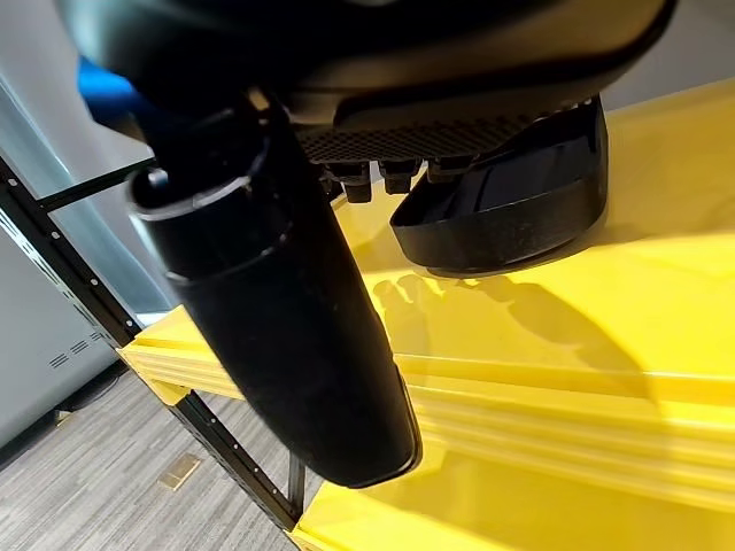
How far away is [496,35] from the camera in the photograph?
4.1 centimetres

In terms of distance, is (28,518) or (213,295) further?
(28,518)

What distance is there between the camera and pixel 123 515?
40.10 inches

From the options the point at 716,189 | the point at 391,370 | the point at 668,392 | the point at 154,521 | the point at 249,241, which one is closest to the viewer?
the point at 249,241

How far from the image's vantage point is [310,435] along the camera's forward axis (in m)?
0.06

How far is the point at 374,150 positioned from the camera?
0.07 m

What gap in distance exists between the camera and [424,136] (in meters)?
0.06

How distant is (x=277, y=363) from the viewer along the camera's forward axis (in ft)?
0.18

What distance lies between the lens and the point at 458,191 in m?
0.31

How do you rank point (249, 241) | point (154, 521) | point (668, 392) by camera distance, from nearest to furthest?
point (249, 241) → point (668, 392) → point (154, 521)

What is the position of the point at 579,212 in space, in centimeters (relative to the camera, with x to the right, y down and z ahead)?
(11.4, -3.9, 18.5)

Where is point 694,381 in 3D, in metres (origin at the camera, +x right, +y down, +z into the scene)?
(0.108, 0.032, 0.113)

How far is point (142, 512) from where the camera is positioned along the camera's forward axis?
1014mm

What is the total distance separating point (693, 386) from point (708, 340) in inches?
0.88

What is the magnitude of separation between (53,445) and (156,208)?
6.466 ft

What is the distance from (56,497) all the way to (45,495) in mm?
63

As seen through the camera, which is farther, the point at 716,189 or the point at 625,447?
the point at 716,189

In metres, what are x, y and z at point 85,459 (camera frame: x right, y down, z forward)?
(-1.060, 0.659, 1.290)

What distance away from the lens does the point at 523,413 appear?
0.445 ft

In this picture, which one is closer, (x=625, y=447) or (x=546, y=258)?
(x=625, y=447)

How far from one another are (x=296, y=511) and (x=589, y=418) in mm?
637

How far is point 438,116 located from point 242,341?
47mm

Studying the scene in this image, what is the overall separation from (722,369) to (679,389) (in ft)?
0.05
